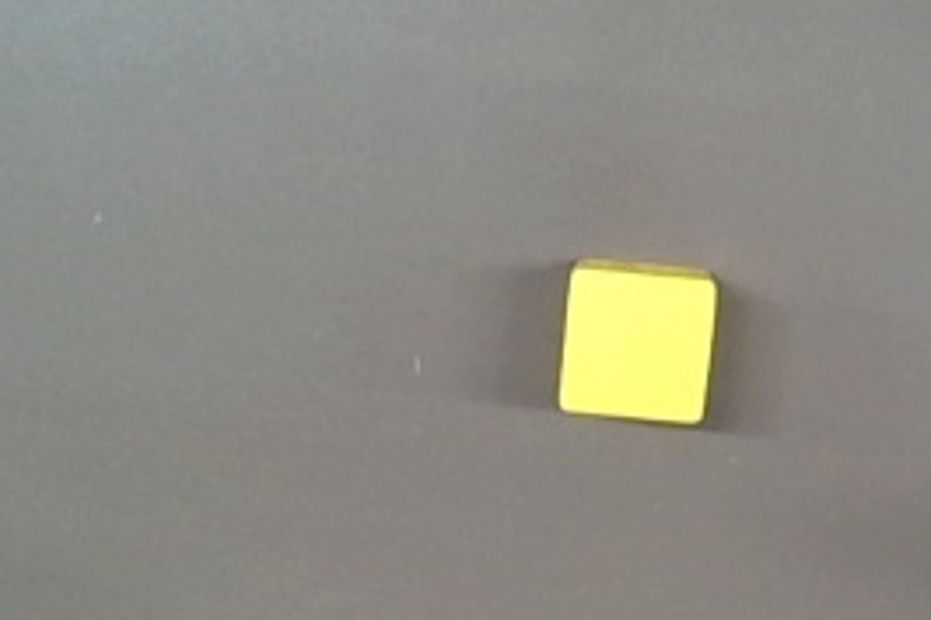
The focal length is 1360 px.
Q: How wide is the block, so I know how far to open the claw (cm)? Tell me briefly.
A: 5.3 cm, roughly.
